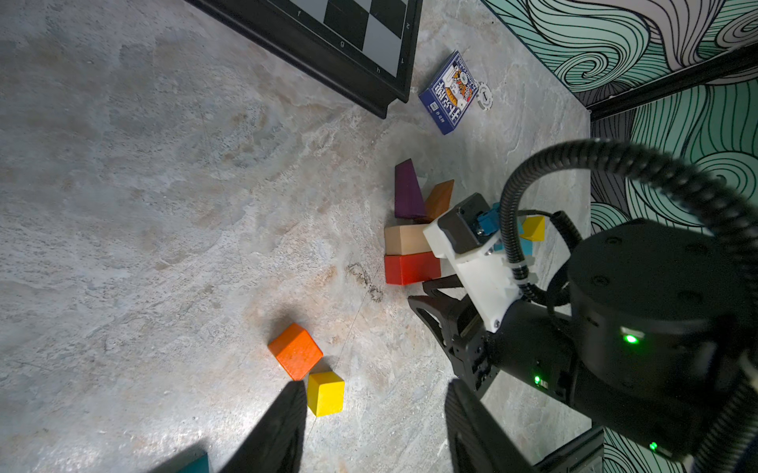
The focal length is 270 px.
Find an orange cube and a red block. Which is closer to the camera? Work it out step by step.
Orange cube: pixel (293, 347), depth ≈ 21.0 cm
Red block: pixel (406, 268), depth ≈ 28.7 cm
Depths: 21.0 < 28.7
Closer: orange cube
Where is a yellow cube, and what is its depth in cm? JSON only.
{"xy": [325, 383], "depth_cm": 23.0}
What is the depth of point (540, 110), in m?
0.52
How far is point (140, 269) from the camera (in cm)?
18.3
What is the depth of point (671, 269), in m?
0.12
